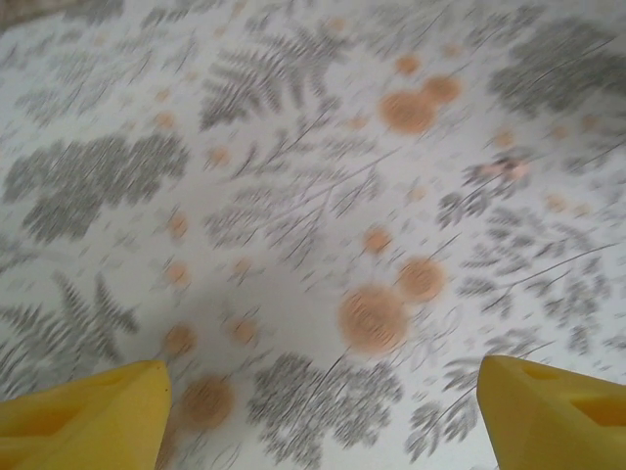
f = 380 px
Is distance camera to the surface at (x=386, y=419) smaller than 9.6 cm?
No
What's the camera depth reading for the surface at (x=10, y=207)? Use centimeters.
26.5 cm
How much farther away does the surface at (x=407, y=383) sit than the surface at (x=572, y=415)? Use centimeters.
15.4 cm
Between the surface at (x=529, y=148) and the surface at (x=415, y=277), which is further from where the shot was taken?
The surface at (x=529, y=148)
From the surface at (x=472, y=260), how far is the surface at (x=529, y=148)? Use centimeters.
11.4 cm
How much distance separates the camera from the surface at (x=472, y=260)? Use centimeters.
25.1 cm
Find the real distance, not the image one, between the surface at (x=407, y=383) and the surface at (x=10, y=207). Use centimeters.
29.1 cm
